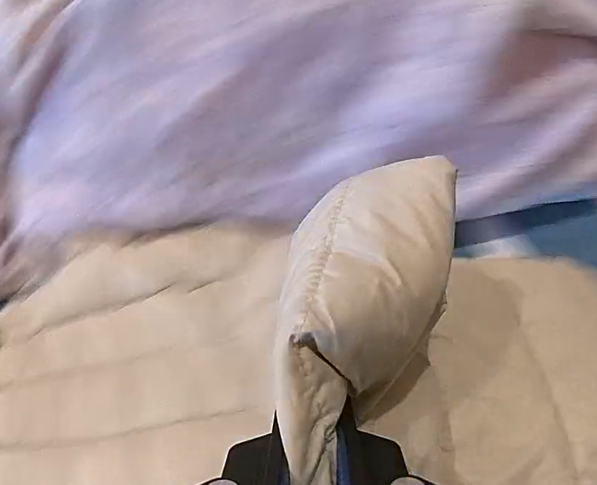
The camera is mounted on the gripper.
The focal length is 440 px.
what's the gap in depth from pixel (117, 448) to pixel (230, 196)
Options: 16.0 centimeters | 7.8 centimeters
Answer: 7.8 centimeters
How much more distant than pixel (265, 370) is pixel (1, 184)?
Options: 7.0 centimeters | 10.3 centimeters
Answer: 7.0 centimeters
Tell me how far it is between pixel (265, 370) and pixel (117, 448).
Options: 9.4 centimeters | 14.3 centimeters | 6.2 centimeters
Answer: 9.4 centimeters
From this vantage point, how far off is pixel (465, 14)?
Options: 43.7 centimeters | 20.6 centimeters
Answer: 20.6 centimeters
